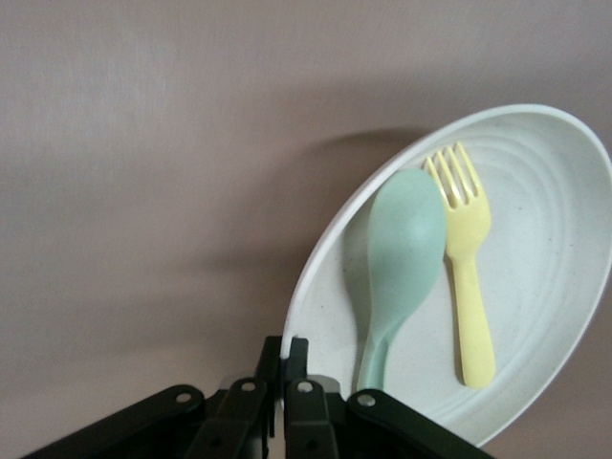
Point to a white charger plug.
Not in frame.
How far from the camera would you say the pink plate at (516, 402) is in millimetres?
Can't see any pink plate.
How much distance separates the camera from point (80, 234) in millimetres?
200 millimetres.
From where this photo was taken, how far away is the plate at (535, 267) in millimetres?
198 millimetres.
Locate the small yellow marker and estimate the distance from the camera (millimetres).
Not in view.
